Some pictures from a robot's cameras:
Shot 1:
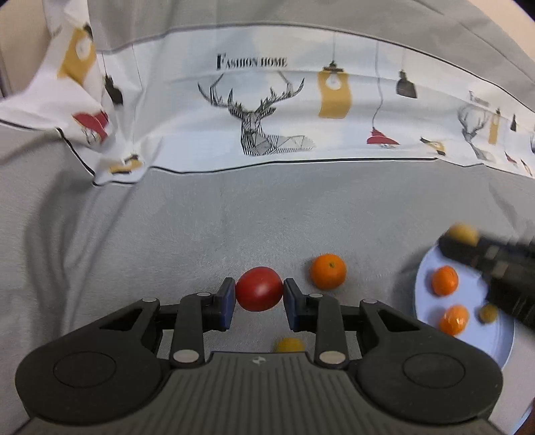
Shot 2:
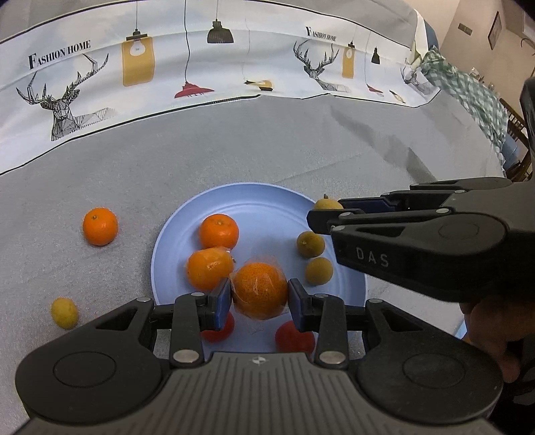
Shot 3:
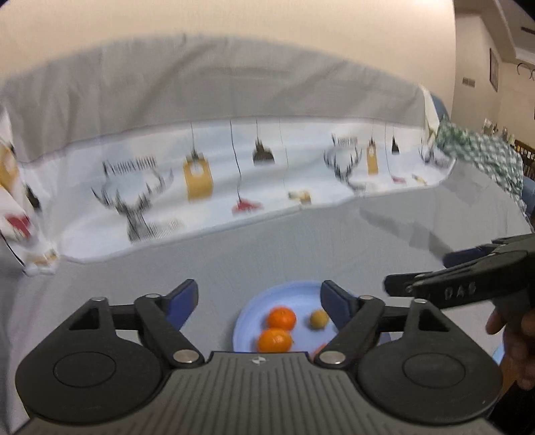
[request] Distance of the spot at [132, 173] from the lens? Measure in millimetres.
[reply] 500
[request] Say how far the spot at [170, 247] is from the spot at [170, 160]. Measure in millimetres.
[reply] 216
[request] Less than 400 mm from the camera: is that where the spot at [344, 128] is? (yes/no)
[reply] No.
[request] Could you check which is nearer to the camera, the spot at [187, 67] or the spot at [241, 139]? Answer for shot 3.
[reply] spot at [187, 67]
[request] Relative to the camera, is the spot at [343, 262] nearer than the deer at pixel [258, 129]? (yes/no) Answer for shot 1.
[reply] Yes.
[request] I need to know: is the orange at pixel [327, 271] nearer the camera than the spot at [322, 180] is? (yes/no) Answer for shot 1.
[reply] Yes.
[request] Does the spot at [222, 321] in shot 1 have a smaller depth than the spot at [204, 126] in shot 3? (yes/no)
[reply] Yes.
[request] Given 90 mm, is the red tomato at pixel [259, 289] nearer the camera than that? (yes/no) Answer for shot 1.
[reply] No.
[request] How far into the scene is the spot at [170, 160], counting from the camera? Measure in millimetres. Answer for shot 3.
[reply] 535
